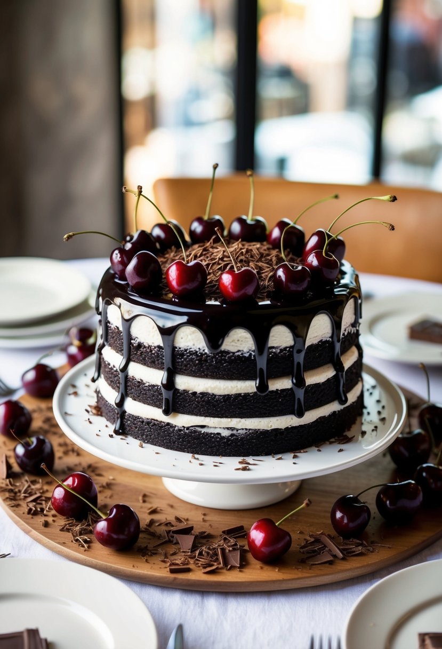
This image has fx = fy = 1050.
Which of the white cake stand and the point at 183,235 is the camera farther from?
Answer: The point at 183,235, it's more distant.
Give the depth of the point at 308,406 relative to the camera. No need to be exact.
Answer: Roughly 72 cm.
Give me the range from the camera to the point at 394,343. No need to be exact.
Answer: About 94 cm.
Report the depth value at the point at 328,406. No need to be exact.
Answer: Maybe 73 cm.
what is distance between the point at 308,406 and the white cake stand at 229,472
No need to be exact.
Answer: I get 8 cm.
